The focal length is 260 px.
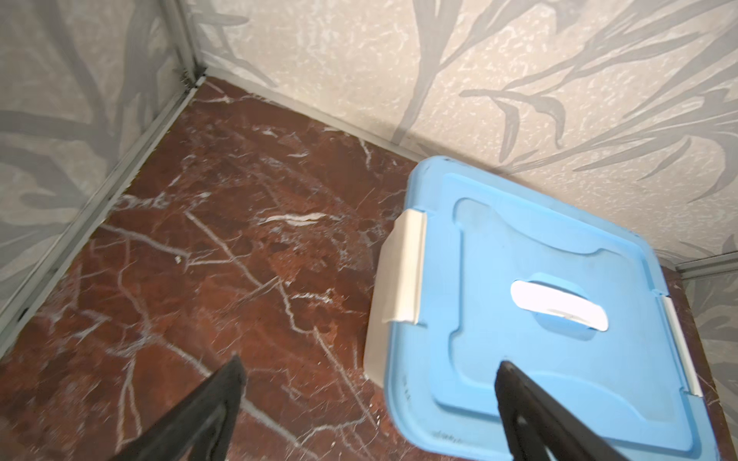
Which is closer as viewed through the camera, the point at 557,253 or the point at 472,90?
the point at 557,253

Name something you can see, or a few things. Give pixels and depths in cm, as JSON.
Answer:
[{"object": "white side latch", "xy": [403, 272], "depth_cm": 21.4}]

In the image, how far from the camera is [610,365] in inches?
9.50

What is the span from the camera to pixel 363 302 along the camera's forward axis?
378mm

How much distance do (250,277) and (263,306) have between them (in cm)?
4.1

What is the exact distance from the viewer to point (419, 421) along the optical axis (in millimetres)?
173

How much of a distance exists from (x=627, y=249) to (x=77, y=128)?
689mm

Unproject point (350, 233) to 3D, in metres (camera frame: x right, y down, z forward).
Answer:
(-0.027, 0.005, 0.411)

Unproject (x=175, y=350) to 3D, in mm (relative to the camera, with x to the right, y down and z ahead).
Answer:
(-219, 129, 295)

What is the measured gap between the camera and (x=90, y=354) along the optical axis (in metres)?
0.27

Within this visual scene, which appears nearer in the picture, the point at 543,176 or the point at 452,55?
the point at 452,55

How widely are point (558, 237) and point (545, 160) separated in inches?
11.20

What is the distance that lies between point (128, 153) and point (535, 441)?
1.832 feet

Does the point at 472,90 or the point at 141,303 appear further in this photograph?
the point at 472,90

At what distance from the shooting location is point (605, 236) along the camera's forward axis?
30.6 centimetres

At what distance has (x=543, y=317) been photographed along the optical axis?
239 millimetres

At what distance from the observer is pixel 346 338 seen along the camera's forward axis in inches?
13.90

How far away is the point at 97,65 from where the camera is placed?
0.32 metres
